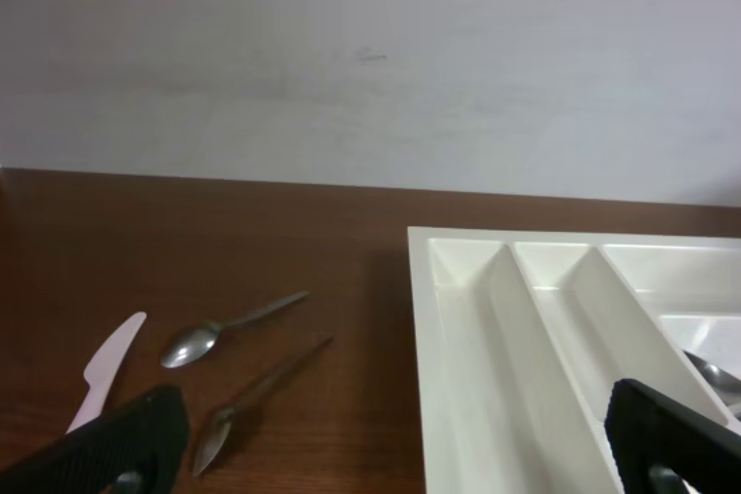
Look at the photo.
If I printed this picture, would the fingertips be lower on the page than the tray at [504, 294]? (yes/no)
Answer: Yes.
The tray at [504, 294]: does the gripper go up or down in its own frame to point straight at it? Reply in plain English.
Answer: Move down.
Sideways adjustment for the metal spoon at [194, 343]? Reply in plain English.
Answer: Probably 151 mm left.
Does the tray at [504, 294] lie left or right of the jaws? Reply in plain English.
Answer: That's right.
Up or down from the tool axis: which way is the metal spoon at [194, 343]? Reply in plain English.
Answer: You'd move down.
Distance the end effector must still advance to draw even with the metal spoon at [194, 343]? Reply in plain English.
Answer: Approximately 190 mm.
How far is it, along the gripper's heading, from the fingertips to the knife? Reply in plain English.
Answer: 168 mm more.
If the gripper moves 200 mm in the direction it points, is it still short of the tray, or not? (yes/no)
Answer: yes
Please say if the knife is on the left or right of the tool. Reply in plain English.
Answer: Pretty sure it's left.
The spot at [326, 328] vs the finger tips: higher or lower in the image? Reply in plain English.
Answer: The spot at [326, 328] is higher in the image.
